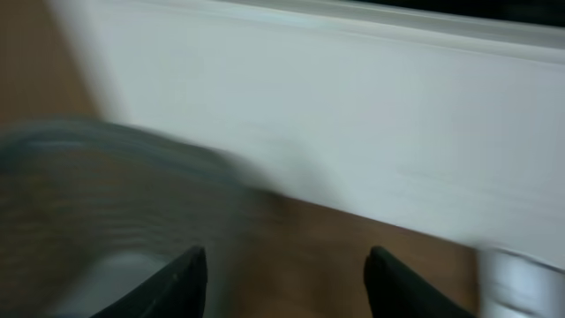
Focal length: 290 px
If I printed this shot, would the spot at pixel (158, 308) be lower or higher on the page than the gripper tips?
The spot at pixel (158, 308) is lower in the shot.
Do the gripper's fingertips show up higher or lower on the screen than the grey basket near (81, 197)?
In the photo, the gripper's fingertips appear lower than the grey basket near (81, 197).
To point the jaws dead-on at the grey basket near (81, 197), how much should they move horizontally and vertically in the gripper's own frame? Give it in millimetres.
The gripper should go 285 mm left and 150 mm down.
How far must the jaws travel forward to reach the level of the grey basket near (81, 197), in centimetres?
The grey basket near (81, 197) is 26.3 cm ahead.
